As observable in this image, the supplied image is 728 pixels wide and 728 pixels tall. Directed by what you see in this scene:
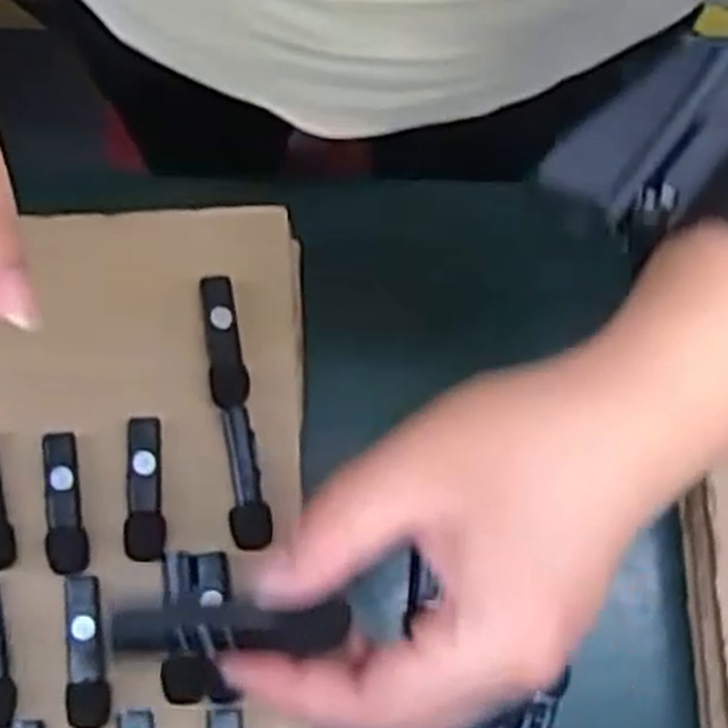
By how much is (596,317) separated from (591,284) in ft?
0.062

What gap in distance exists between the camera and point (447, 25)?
40.7 centimetres

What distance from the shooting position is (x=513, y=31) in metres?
0.416

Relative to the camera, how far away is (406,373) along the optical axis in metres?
0.600

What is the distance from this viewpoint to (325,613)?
276mm

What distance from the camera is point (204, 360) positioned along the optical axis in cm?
48.8

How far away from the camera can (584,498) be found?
0.262m

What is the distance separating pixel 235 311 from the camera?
1.605 ft

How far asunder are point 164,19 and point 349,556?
0.258 meters

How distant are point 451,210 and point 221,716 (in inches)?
12.13

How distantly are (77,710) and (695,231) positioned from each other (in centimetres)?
32.0

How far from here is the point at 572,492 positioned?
0.261m

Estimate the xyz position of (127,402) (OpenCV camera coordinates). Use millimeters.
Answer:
(-111, 18, 475)

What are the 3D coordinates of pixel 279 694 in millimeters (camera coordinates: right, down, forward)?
(-22, 85, 266)

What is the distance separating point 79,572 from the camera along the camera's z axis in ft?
1.492

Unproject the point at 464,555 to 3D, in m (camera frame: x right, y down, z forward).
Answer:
(0.024, 0.047, 0.256)

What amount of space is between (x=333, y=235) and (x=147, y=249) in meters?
0.139

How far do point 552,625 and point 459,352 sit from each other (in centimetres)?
35.8
